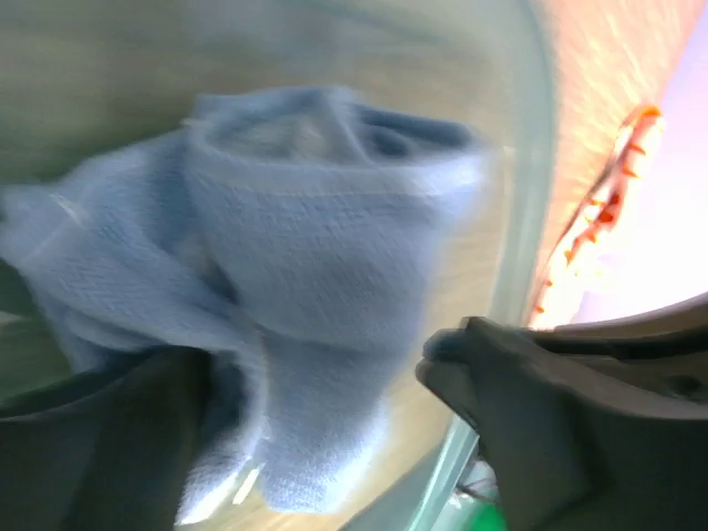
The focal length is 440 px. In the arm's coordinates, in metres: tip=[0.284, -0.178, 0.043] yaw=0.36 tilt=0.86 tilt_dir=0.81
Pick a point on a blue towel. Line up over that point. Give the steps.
Blue towel: at (269, 235)
Going straight down, the gripper lands at: (279, 282)
Gap right in the image ~ -0.031 m
Gap up in the image ~ 0.047 m
Image right, in the arm's axes = (cos(yaw), sin(yaw)) = (cos(0.36), sin(0.36)) = (0.936, 0.352)
Image up, in the arm's axes = (-sin(yaw), cos(yaw)) = (-0.352, 0.936)
Move = gap right * image right + gap up * image up = -0.031 * (0.936, 0.352) + 0.047 * (-0.352, 0.936) = (-0.046, 0.033) m
Goal = tip + move = (0.284, -0.178) + (-0.046, 0.033) = (0.238, -0.145) m
Length of the move = sqrt((-0.046)**2 + 0.033**2) = 0.057 m
Lined up before the move (within 0.02 m)? 0.057 >= 0.02, so no
